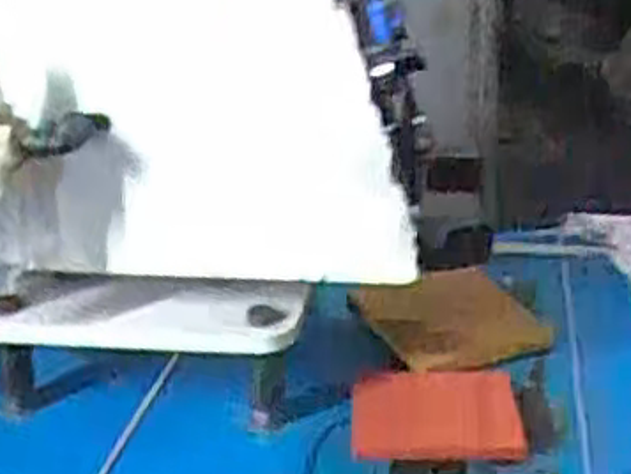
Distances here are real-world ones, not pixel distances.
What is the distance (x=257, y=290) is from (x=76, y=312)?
0.11 metres

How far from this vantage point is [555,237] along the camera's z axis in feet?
2.80

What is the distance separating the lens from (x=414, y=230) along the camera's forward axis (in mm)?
576

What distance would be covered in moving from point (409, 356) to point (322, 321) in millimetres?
87

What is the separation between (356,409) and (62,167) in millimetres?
214

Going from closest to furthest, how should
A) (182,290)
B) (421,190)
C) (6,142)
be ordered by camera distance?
(6,142)
(182,290)
(421,190)

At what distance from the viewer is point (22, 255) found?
59.4 cm

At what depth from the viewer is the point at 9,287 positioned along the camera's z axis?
1.987 feet

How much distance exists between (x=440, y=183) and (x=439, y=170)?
1.5cm

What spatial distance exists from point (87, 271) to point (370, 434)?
0.18 m

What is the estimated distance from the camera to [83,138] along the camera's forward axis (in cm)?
55.2

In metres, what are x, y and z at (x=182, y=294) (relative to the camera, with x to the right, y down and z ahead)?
(-0.074, 0.032, 0.615)

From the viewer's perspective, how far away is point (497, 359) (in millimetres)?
696

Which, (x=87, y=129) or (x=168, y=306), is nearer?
(x=87, y=129)

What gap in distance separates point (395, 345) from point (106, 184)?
0.724 ft

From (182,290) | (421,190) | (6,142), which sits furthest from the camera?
(421,190)

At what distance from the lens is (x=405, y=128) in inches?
24.32

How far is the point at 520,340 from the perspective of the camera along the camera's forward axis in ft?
2.32

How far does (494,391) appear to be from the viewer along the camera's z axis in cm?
65.8

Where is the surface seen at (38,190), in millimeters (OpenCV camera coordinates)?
(-143, -24, 563)

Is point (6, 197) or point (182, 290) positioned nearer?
point (6, 197)

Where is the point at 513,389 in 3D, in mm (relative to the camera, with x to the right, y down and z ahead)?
(118, 91, 663)
